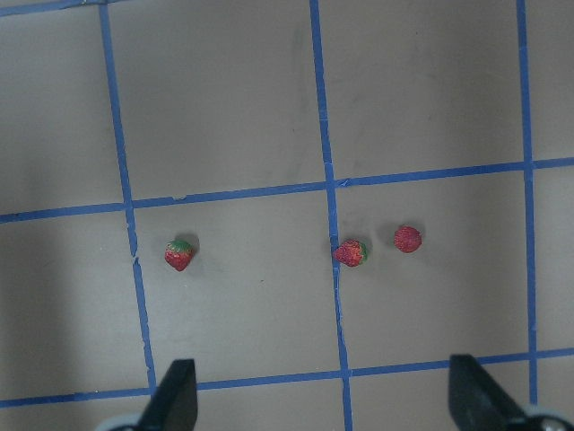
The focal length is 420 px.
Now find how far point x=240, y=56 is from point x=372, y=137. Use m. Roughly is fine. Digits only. 0.18
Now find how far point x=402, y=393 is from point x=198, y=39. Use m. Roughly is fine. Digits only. 0.49
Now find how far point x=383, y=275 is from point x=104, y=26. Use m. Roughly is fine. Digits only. 0.44
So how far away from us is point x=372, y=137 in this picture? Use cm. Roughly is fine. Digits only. 49
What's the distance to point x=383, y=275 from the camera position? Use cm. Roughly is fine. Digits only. 51
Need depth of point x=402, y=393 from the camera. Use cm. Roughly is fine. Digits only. 53
